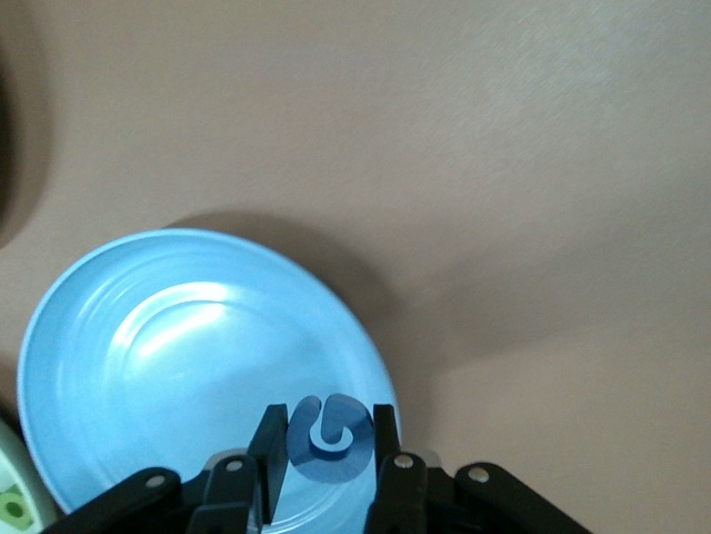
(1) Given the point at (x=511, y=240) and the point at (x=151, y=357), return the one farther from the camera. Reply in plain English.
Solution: That's the point at (x=151, y=357).
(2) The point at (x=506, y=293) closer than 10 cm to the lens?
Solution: no
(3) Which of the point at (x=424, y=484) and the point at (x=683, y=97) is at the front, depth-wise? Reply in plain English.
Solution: Pretty sure it's the point at (x=424, y=484).
